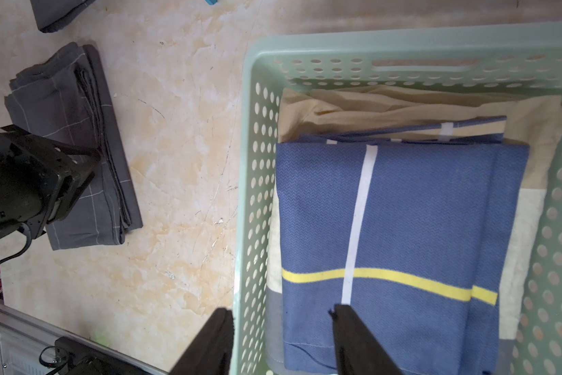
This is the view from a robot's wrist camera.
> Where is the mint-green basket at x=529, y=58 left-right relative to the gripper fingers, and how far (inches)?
6.0 inches to the right.
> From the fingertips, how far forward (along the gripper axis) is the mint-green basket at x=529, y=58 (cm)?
Roughly 9.9 centimetres.
